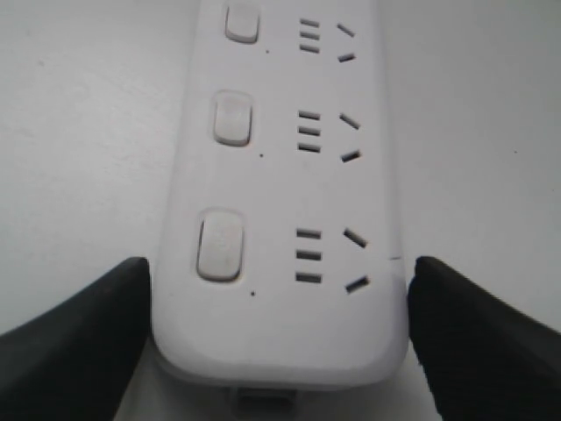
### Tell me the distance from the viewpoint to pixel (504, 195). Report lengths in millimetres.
Approx. 188 mm

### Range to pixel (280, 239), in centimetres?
Approx. 12.0 cm

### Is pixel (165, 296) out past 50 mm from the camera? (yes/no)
Yes

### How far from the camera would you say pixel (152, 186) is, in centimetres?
Approx. 15.1 cm

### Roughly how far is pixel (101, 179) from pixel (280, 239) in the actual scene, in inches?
Approx. 2.7 in

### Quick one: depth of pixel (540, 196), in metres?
Approx. 0.193 m

